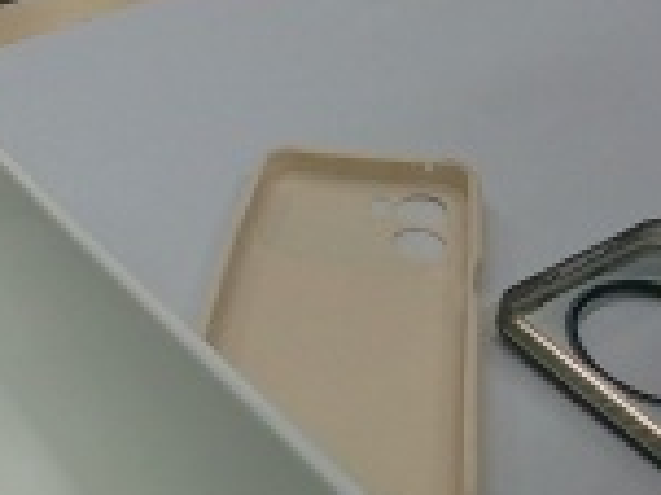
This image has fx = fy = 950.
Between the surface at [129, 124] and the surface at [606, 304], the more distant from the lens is the surface at [129, 124].
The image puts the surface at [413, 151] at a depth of 16 inches.
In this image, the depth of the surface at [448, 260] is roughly 13 inches.
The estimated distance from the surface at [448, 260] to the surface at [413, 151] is 3 inches.
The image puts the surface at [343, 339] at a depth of 12 inches.
